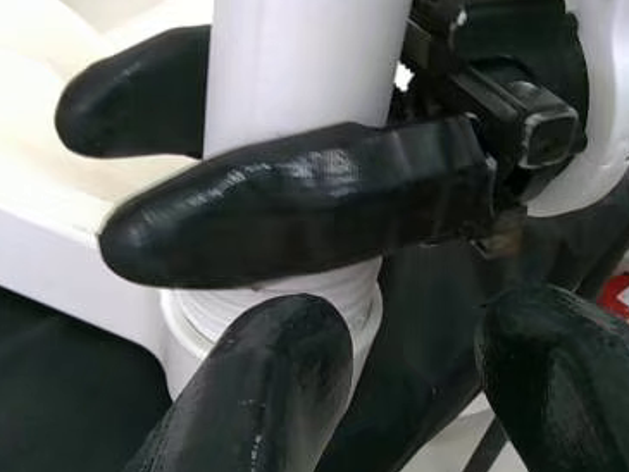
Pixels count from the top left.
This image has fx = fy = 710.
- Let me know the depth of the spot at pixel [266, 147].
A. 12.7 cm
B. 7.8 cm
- A
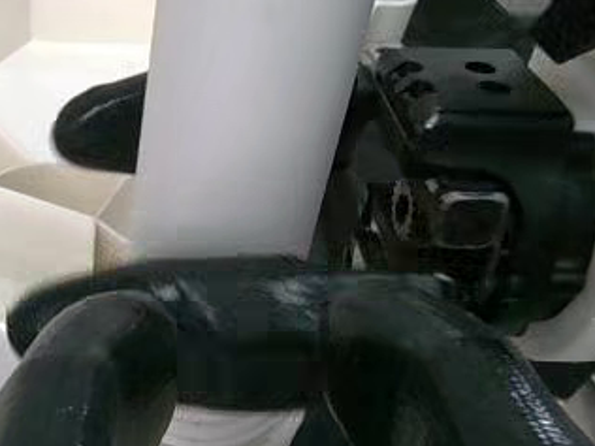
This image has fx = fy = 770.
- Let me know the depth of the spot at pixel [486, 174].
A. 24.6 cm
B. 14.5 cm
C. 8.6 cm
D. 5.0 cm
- B
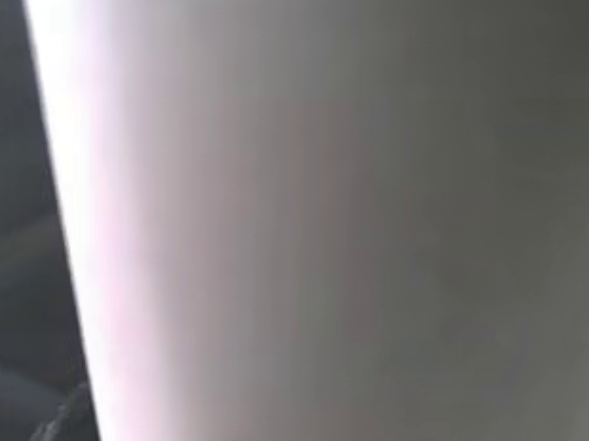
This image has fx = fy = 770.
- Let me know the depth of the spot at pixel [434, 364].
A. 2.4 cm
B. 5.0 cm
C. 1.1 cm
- B
